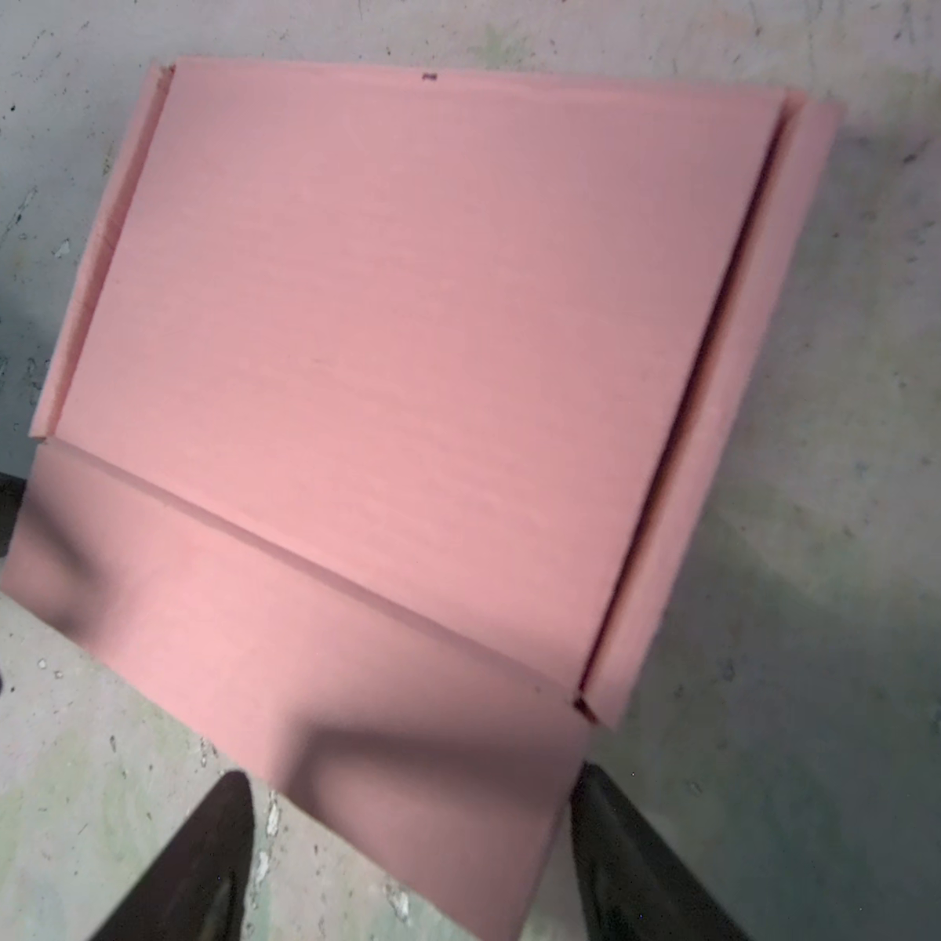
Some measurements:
For the gripper to line up with the finished peach box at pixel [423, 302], what vertical move in the gripper frame is needed?
up by 2.8 inches
lateral delta fingertips to the finished peach box
right by 0.2 inches
Would the hand remain short of the finished peach box following a 0.8 inches forward move along its axis?
yes
